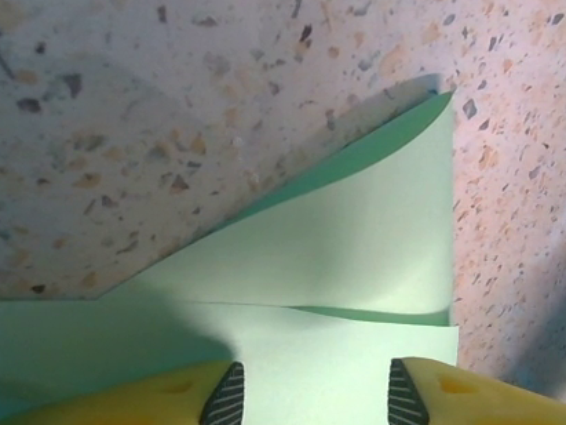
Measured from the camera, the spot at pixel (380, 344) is 12 centimeters away.
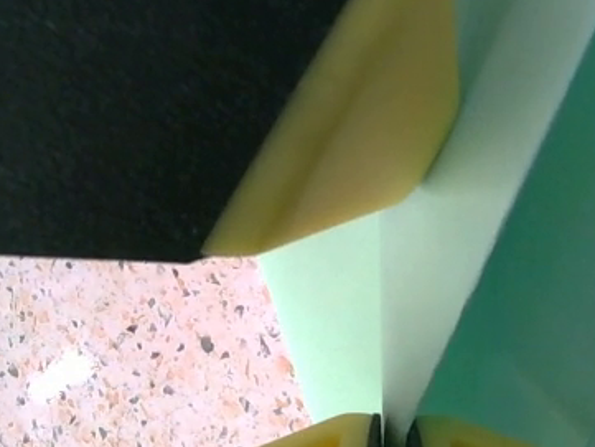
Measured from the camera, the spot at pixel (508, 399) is 10 centimeters away.
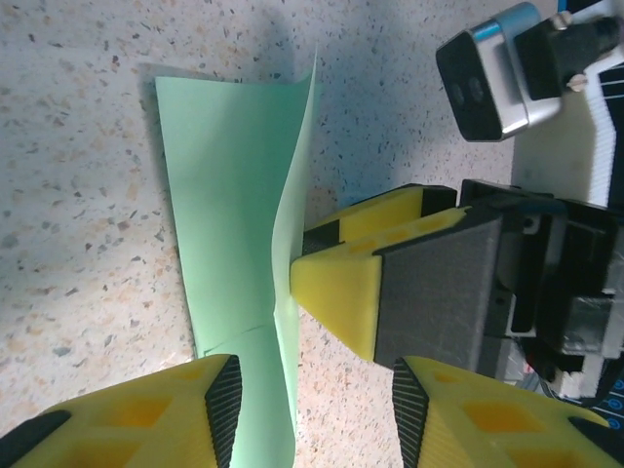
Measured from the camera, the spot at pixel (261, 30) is 15 centimeters away.
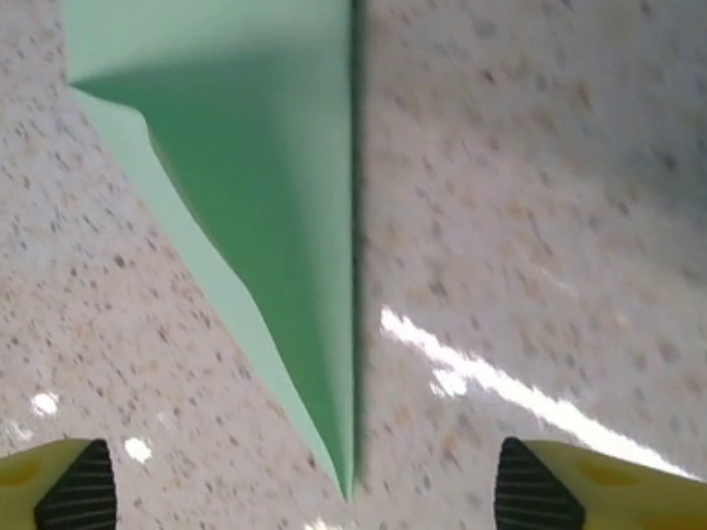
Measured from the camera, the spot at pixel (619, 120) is 12 centimeters away.
